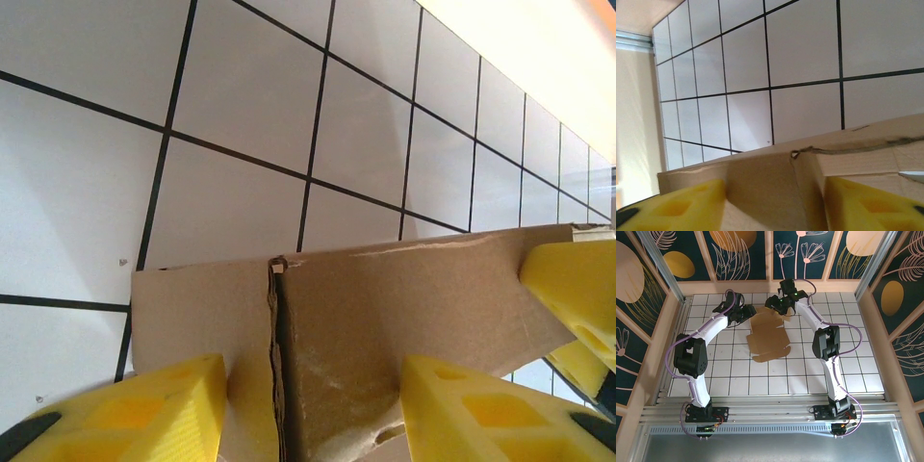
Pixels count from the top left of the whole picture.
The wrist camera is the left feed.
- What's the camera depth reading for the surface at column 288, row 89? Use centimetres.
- Maybe 26.5 cm.
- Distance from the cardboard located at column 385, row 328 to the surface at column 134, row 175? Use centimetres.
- They're about 16.8 cm apart.
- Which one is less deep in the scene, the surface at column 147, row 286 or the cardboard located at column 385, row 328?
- The nearer one is the cardboard located at column 385, row 328.
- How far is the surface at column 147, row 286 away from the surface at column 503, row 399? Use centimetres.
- I'd say 15.3 cm.
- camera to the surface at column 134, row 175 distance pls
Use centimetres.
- Close to 20.5 cm.
